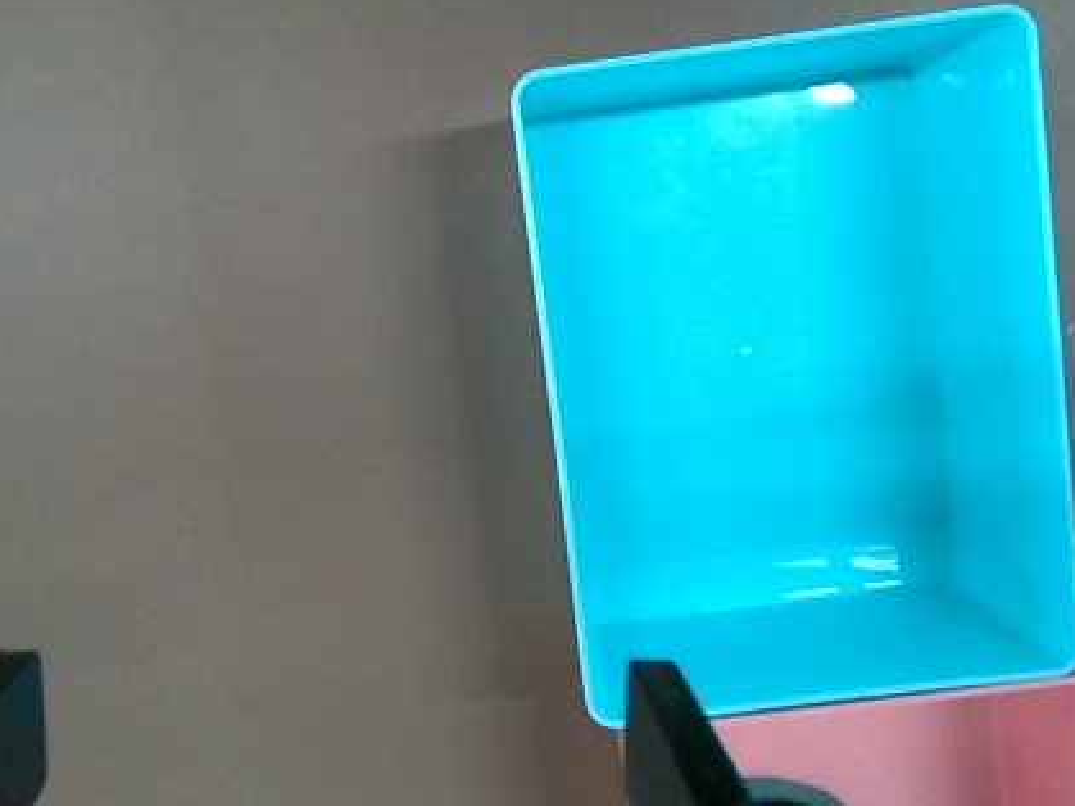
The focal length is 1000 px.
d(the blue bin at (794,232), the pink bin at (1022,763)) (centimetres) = 33.3
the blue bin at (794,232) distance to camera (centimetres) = 55.8
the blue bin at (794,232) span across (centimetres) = 25.2
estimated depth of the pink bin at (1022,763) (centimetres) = 56.5
